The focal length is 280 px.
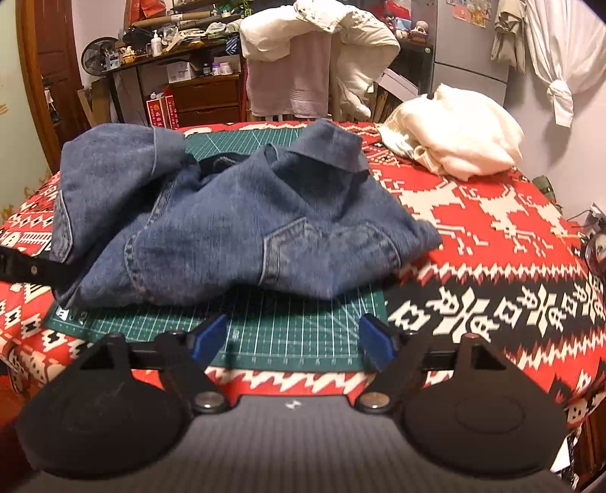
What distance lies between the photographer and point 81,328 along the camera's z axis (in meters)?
0.181

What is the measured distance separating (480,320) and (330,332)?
4.77 inches

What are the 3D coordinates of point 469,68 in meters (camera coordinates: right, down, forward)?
(0.969, -0.987, 1.071)

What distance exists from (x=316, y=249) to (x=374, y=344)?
0.292ft

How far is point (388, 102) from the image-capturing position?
4.600 ft

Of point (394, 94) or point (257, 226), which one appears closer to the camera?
point (257, 226)

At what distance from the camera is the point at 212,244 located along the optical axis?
165 millimetres

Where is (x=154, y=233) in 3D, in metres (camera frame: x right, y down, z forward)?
(-0.091, -0.011, 0.172)

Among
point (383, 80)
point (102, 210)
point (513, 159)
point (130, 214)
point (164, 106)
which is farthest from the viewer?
point (164, 106)

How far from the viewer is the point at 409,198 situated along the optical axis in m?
0.304

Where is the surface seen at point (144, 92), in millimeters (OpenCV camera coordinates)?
(-1247, -1322, 1868)

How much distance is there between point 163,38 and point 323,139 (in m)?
1.937

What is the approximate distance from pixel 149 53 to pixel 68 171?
1.893m

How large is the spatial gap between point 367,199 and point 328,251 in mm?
85

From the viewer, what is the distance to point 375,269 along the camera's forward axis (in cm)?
19.0

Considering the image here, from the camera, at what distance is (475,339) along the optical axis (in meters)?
0.079

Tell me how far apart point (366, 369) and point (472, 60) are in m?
1.687

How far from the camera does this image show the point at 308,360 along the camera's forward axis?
0.167 meters

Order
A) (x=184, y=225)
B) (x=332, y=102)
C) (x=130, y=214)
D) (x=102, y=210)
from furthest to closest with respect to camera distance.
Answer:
1. (x=332, y=102)
2. (x=130, y=214)
3. (x=102, y=210)
4. (x=184, y=225)

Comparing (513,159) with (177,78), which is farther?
(177,78)

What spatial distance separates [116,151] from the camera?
204 millimetres

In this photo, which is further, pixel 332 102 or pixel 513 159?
pixel 332 102

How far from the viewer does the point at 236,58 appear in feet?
4.630
